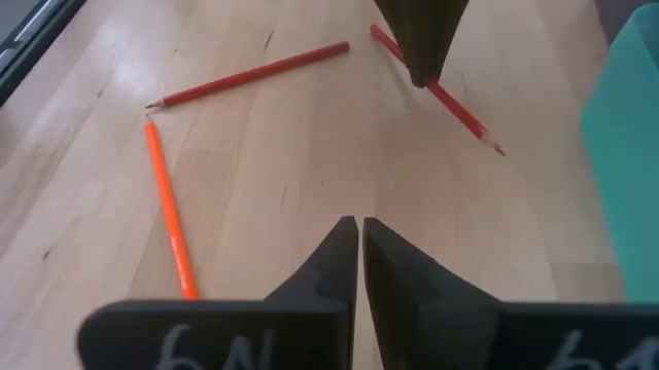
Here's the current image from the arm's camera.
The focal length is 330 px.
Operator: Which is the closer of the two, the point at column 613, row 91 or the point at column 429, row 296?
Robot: The point at column 429, row 296 is nearer.
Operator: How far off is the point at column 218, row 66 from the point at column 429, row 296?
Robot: Around 28.8 cm, point to point.
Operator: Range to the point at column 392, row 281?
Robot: Estimated at 7.7 cm.
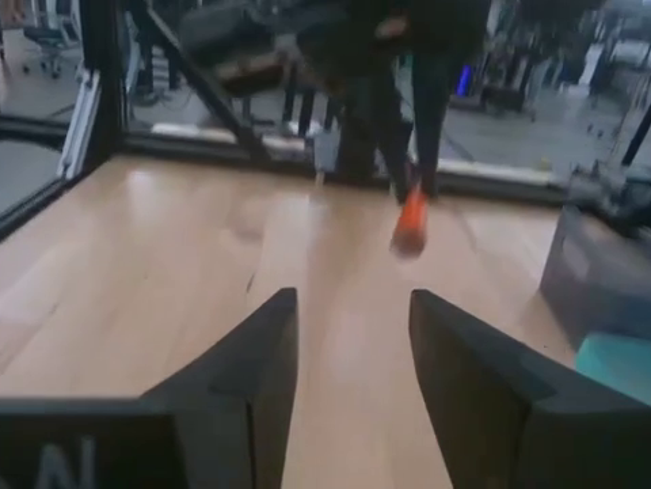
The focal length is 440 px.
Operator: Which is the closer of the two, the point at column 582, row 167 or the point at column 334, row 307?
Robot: The point at column 334, row 307 is nearer.
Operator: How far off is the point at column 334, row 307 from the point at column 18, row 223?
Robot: Around 32.2 cm, point to point.
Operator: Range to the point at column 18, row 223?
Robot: Estimated at 41.7 cm.
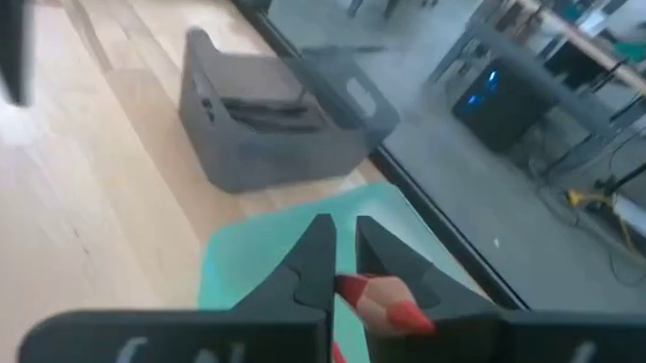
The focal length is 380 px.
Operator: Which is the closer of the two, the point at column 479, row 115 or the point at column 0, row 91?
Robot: The point at column 0, row 91 is nearer.
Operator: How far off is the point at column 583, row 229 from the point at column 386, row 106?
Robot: Around 284.8 cm, point to point.
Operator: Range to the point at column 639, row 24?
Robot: Estimated at 292.3 cm.
